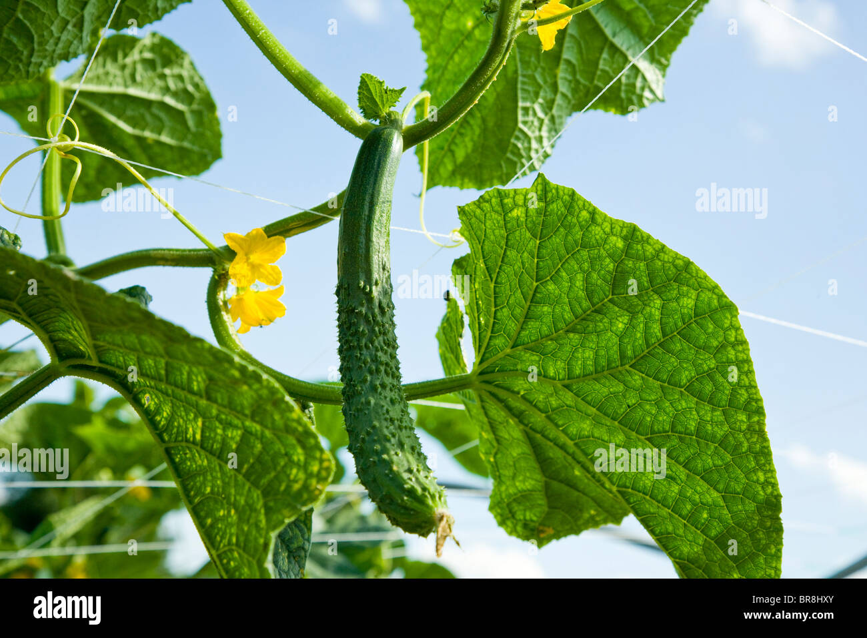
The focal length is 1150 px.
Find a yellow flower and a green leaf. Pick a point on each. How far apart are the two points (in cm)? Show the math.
Yellow flower: pixel (255, 257), depth ≈ 59.3 cm
Green leaf: pixel (613, 383), depth ≈ 66.1 cm
Difference in the image plane ≈ 20.6 cm
Depth difference = 66.1 - 59.3 = 6.8 cm
Distance = √(difference in the image plane² + depth difference²) = √(20.6² + 6.8²) = 21.7 cm
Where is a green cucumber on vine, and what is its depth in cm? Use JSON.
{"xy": [378, 348], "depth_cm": 51.5}
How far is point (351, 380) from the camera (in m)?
0.505
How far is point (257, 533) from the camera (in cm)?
52.8
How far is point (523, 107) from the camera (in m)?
0.790
